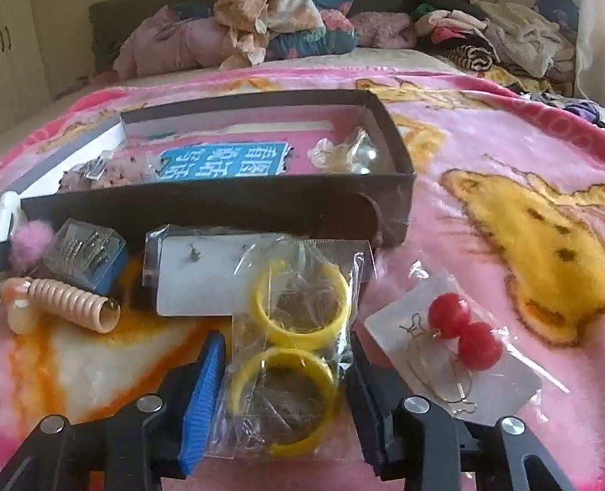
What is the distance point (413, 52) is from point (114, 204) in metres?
1.470

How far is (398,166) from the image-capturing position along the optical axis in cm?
18.1

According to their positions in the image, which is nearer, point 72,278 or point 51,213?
point 72,278

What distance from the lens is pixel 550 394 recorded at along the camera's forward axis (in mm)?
94

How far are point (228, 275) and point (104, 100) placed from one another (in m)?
0.793

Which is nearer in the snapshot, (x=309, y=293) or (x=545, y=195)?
(x=309, y=293)

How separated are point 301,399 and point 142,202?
0.420 feet

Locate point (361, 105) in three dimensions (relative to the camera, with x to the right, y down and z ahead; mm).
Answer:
(63, -147, 329)

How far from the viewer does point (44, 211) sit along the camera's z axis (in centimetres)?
17.0

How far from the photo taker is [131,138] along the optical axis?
36.5 centimetres

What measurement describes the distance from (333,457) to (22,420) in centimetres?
13.3

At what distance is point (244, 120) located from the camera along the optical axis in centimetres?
35.0

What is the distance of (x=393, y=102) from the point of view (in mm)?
414

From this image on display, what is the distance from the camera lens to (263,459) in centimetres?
8.9

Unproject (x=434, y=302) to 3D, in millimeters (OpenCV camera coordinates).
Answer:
(49, 21, 118)

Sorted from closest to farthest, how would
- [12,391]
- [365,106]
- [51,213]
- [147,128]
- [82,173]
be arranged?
[12,391]
[51,213]
[82,173]
[365,106]
[147,128]

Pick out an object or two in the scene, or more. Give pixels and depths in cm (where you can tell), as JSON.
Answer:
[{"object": "earring card", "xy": [204, 275], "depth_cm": 14.7}, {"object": "small clear box", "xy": [89, 253]}, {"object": "dark shallow box", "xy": [226, 210], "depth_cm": 16.2}, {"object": "orange spiral tie", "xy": [75, 305]}, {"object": "clear packet", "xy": [346, 152]}]

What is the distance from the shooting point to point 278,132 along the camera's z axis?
0.323 m
